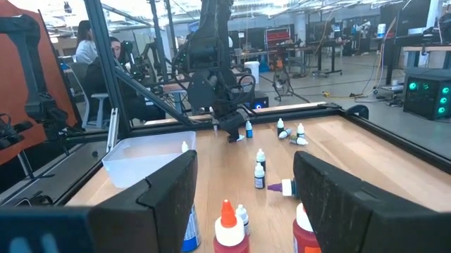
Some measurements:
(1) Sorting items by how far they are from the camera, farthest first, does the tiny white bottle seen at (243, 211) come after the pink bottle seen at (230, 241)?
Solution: no
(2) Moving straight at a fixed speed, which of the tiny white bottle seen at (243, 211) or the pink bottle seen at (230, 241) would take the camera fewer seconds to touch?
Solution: the pink bottle
